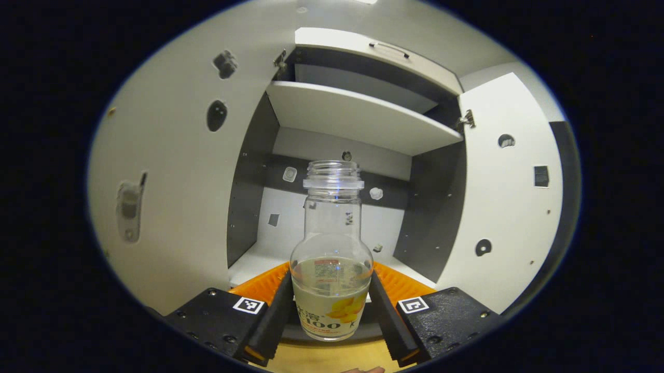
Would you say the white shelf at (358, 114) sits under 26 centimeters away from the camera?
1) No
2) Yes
1
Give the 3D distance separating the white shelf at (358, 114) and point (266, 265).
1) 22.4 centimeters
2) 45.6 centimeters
2
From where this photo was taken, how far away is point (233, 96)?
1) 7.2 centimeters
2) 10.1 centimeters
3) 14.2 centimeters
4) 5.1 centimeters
3
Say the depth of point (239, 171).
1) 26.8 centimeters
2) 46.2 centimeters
1
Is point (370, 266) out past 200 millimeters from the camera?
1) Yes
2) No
2
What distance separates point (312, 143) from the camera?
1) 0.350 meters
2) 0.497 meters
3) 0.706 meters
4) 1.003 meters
2
